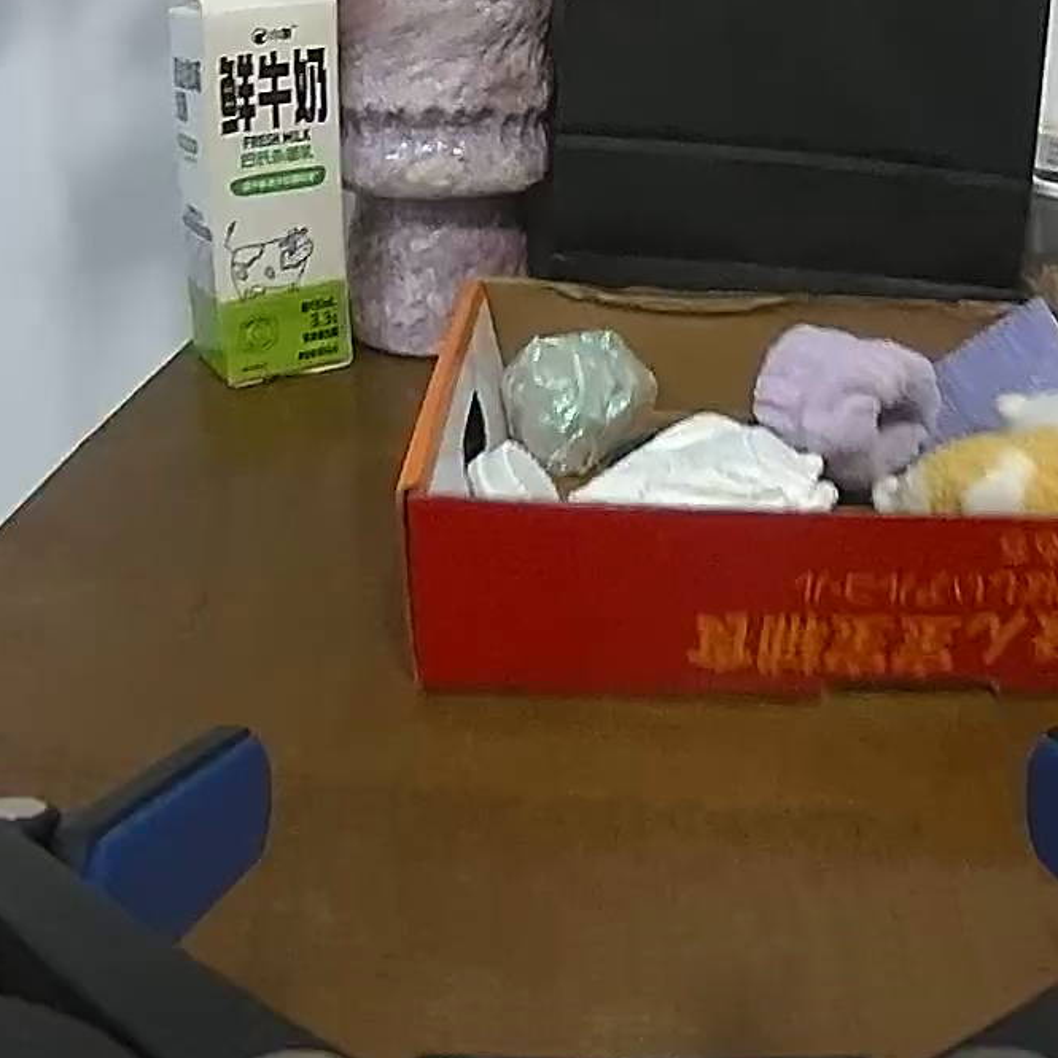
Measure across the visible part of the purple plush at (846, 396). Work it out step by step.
Actual size ≈ 5.1 cm
Endpoints: (823, 457), (869, 340)
Size in pixels = √((869 - 823)² + (457 - 340)²) = 126 px
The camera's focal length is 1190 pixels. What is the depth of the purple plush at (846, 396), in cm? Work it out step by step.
Depth = focal length × actual size / size in pixels = 1190 × 5.1 / 126 = 48.2 cm
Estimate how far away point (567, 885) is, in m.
0.295
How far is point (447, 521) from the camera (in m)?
0.339
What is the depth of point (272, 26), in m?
0.539
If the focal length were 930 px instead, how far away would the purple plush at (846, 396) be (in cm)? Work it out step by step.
Depth = focal length × actual size / size in pixels = 930 × 5.1 / 126 = 37.6 cm
